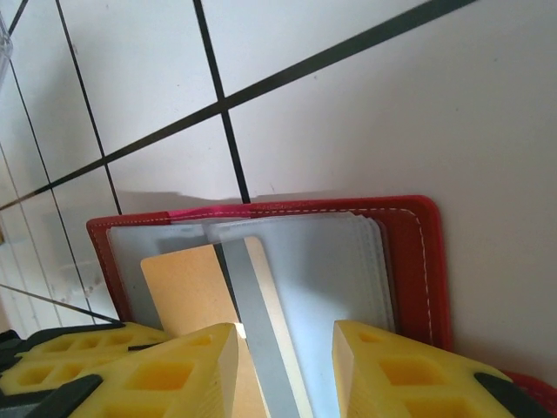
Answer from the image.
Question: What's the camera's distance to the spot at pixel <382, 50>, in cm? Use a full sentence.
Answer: In this image, the depth of the spot at pixel <382, 50> is roughly 7.7 cm.

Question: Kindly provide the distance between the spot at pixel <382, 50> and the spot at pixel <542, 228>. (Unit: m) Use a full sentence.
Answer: The spot at pixel <382, 50> and the spot at pixel <542, 228> sit about 0.050 m from each other.

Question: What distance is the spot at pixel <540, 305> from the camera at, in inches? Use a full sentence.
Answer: The spot at pixel <540, 305> lies at roughly 2.7 in from the camera.

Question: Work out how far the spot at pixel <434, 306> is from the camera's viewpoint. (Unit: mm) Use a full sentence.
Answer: From the viewpoint of this photo, the spot at pixel <434, 306> is 81 mm away.

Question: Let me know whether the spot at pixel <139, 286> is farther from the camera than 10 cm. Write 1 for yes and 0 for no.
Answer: 1

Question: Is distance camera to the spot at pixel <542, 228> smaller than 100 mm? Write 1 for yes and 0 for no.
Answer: 1

